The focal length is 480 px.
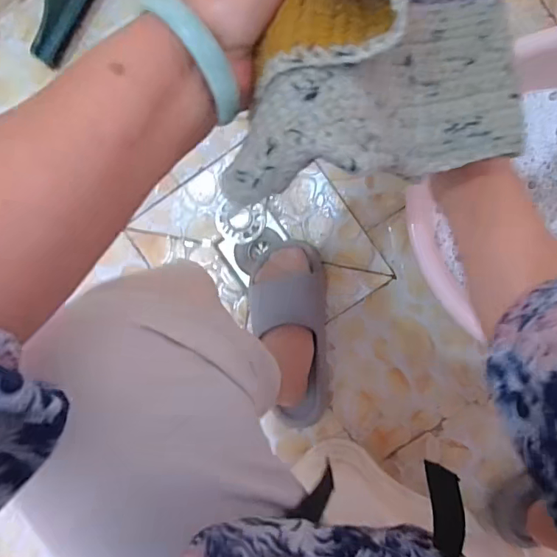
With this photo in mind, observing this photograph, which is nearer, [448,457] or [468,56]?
[468,56]

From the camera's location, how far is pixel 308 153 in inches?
9.29

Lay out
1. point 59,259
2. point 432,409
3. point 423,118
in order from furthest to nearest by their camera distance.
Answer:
point 432,409, point 423,118, point 59,259

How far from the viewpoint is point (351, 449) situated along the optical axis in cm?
69.0

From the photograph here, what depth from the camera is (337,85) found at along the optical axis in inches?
9.40

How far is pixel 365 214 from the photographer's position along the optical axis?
702mm

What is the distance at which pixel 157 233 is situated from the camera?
76.4 centimetres

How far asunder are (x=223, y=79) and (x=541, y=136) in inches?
20.39

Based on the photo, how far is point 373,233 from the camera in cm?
70.1

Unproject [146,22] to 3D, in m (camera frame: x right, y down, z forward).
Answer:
(-0.063, -0.128, 0.242)

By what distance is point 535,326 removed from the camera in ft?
0.90

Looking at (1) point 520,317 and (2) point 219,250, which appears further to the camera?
(2) point 219,250

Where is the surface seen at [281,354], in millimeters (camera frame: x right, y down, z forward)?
(10, 103, 670)

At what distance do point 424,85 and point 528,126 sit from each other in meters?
0.41

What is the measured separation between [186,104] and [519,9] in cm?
61.5

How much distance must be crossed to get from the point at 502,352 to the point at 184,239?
552mm

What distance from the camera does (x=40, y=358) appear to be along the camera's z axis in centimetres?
27.4

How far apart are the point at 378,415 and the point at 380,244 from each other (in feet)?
0.84

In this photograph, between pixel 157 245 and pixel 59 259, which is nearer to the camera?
pixel 59 259

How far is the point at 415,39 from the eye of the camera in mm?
280

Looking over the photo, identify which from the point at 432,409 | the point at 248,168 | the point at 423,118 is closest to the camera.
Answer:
the point at 248,168

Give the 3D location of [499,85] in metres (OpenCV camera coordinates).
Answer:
(0.142, -0.124, 0.281)

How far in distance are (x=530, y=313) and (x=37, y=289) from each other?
0.27 m
